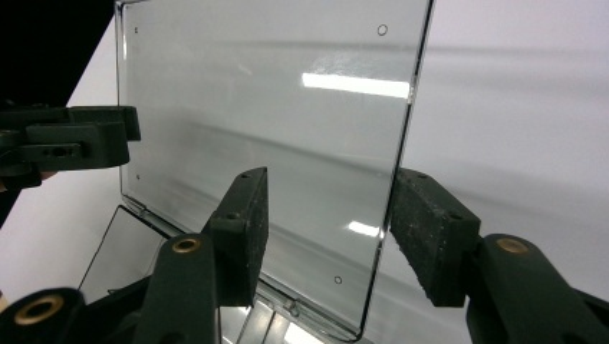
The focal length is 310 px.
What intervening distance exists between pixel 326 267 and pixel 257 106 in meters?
0.12

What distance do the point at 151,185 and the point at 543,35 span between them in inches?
11.67

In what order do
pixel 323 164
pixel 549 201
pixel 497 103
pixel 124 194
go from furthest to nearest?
pixel 124 194, pixel 323 164, pixel 497 103, pixel 549 201

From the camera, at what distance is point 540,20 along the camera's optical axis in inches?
6.39

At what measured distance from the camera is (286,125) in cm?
21.1

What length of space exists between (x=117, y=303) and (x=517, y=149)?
0.17 metres

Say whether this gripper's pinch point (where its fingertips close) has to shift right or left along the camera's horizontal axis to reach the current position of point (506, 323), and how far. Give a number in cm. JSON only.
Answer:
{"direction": "right", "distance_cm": 2.5}

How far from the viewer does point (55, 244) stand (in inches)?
12.59

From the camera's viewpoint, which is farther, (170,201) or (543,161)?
(170,201)

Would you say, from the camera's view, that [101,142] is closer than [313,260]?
Yes

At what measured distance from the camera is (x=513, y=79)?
160 millimetres

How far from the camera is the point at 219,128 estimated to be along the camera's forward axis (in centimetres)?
24.6

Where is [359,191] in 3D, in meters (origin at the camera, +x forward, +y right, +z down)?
(0.179, 0.032, 0.011)

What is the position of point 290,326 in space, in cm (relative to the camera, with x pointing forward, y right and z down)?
(17.3, -0.7, 8.6)

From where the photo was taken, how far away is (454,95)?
17.1 cm

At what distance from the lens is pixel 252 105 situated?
0.752 feet

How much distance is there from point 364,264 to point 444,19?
0.15 meters

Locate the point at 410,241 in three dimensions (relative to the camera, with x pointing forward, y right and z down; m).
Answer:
(0.088, 0.030, 0.020)

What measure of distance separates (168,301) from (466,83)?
0.18m

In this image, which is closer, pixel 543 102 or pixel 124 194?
pixel 543 102

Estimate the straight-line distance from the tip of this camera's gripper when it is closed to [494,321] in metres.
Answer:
0.06

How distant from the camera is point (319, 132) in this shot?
19.7 cm

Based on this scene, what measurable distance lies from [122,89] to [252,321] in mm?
301

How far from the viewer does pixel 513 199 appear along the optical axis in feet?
0.47

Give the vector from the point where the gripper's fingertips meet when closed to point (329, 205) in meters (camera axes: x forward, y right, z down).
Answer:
(0.073, 0.006, 0.014)

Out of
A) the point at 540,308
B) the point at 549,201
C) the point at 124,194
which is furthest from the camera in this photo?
the point at 124,194

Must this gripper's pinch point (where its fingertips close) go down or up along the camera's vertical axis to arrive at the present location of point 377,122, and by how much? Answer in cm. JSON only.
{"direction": "up", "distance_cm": 3.5}
